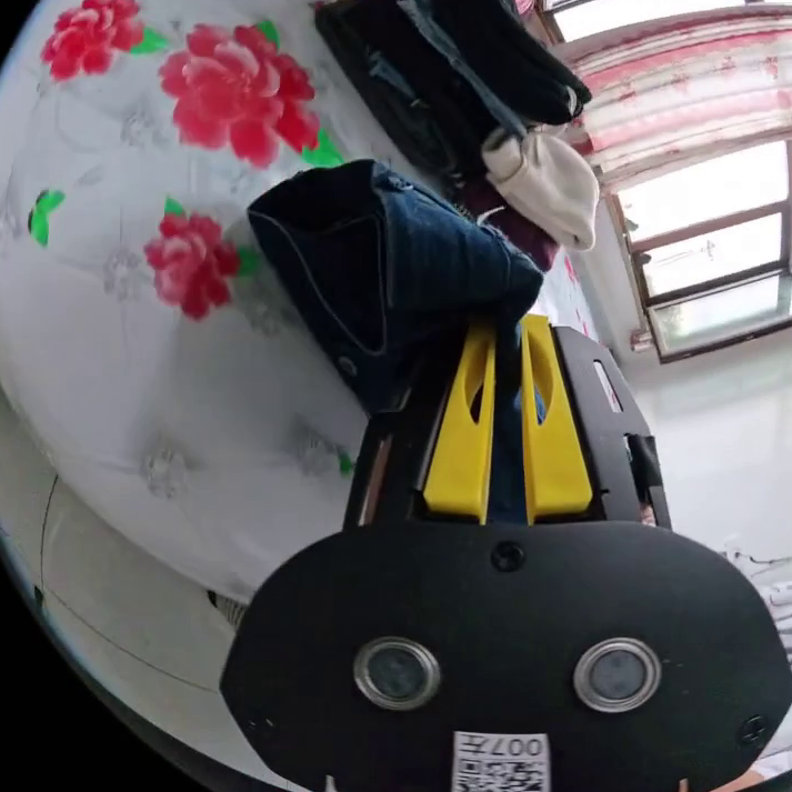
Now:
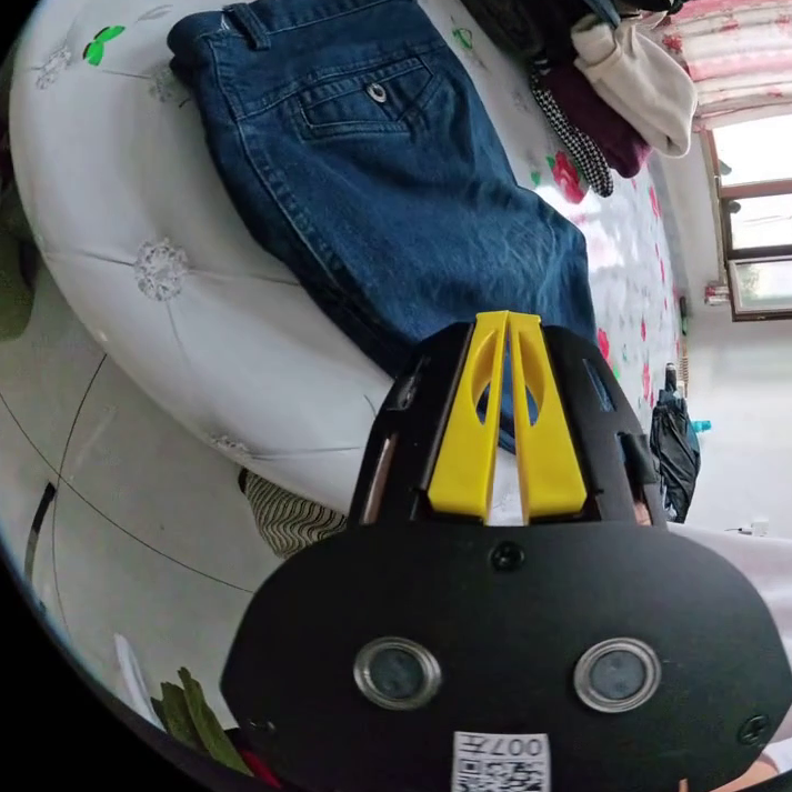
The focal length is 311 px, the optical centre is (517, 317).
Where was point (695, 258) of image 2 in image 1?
[616, 311]
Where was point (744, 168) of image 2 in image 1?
[650, 223]
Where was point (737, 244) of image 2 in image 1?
[653, 292]
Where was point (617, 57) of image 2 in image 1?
[524, 170]
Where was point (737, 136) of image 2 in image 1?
[639, 195]
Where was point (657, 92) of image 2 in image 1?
[562, 196]
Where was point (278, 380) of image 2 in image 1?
[281, 536]
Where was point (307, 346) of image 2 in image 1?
[297, 504]
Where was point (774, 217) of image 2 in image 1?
[686, 253]
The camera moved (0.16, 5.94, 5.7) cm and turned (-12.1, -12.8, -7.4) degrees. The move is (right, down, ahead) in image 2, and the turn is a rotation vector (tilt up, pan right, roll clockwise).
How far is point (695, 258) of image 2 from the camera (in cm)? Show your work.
In image 1: (616, 311)
Lens distortion: too large to triangulate
Estimated depth ≈ 219.3 cm
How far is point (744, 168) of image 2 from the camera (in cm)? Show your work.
In image 1: (650, 223)
Lens distortion: too large to triangulate
Estimated depth ≈ 180.2 cm
